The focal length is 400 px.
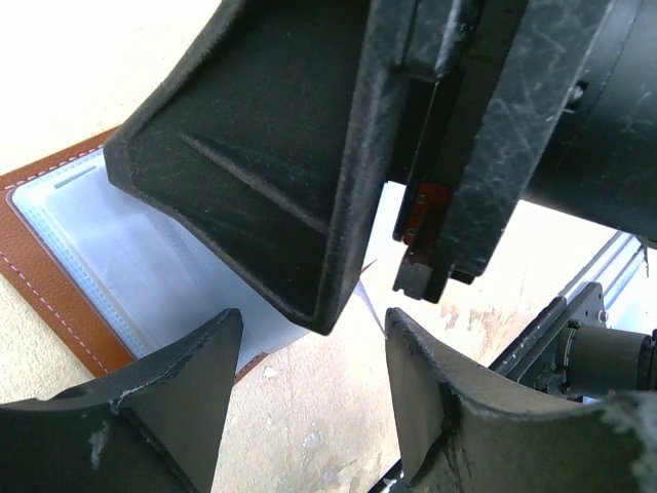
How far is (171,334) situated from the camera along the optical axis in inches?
5.76

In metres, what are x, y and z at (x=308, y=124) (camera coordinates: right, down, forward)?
(-0.005, -0.024, 0.077)

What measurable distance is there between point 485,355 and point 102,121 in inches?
10.96

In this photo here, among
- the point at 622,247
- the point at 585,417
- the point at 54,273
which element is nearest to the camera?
the point at 585,417

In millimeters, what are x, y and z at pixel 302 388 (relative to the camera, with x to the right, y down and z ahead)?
(-15, 65, 188)

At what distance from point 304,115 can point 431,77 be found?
0.03 metres

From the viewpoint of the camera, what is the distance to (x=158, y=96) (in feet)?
0.28

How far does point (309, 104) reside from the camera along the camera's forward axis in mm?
75

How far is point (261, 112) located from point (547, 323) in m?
0.36

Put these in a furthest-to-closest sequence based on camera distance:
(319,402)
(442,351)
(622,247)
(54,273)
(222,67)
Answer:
(622,247)
(319,402)
(54,273)
(442,351)
(222,67)

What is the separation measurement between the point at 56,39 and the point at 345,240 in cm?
11.9

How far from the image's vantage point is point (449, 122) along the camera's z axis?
7.0 centimetres

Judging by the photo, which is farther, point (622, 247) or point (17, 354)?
point (622, 247)

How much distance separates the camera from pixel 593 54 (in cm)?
6.1

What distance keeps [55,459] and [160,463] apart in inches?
1.16

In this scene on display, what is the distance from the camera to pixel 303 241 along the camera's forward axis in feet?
0.29

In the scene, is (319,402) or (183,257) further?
(319,402)

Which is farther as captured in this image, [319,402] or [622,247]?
[622,247]

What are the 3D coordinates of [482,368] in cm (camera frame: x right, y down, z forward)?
(3.4, 2.7, 9.0)

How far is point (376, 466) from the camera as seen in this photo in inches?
8.77

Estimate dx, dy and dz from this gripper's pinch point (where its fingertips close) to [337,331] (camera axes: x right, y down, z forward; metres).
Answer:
(0.010, 0.016, 0.052)

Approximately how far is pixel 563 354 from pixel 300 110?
357mm

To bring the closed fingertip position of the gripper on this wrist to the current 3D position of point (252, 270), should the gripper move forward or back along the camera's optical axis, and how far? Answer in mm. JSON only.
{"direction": "back", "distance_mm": 58}

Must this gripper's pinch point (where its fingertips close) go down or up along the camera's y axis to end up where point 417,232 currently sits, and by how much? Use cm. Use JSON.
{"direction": "up", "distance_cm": 2.8}

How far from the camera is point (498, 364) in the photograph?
308mm

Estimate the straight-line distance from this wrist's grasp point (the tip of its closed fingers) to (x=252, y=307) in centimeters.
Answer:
2.8

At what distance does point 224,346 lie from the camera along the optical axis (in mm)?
123
